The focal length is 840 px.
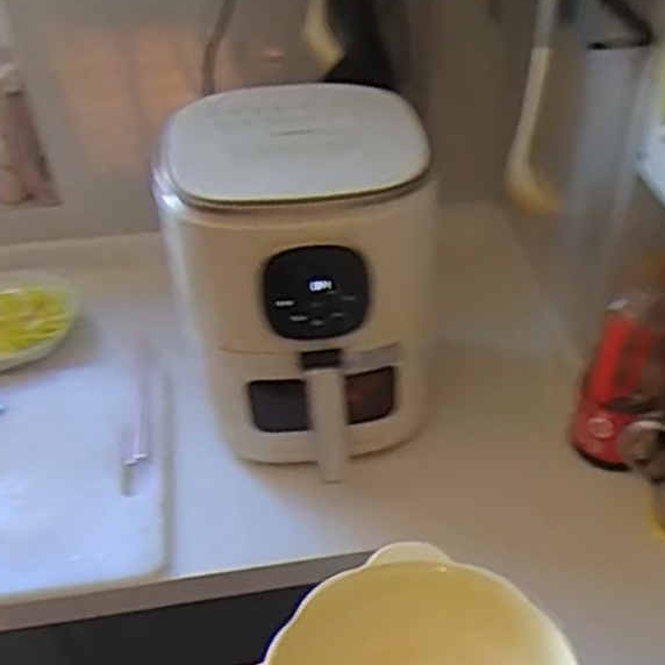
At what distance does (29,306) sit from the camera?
3.746 ft

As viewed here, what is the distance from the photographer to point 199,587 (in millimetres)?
854

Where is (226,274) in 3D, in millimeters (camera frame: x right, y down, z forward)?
(-97, -50, 808)

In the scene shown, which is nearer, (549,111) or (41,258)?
(549,111)

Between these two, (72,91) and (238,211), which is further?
(72,91)

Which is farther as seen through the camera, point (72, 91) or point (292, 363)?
point (72, 91)

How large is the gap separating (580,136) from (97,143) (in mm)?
795

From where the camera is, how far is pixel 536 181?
3.211 ft

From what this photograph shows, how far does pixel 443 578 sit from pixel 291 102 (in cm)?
54.4

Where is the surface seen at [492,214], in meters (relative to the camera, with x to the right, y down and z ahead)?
(0.251, -0.179, 1.320)

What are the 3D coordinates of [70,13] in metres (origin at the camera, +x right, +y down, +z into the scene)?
(-0.330, -0.400, 1.174)

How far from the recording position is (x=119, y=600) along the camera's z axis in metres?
0.851

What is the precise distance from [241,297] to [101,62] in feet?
1.956

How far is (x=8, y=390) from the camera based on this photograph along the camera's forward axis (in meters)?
1.093

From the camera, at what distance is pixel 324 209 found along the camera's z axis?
0.762 meters

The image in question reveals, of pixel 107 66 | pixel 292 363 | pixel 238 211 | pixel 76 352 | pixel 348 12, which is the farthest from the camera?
pixel 107 66

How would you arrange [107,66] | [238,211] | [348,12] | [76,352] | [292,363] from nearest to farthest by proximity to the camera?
[238,211], [292,363], [348,12], [76,352], [107,66]

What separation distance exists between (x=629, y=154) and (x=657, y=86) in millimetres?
100

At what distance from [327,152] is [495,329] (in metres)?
0.346

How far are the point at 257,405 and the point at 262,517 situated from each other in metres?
0.119

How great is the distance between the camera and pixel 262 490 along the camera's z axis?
35.51 inches

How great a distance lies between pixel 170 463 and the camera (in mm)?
951

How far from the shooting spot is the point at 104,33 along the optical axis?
120.6 cm
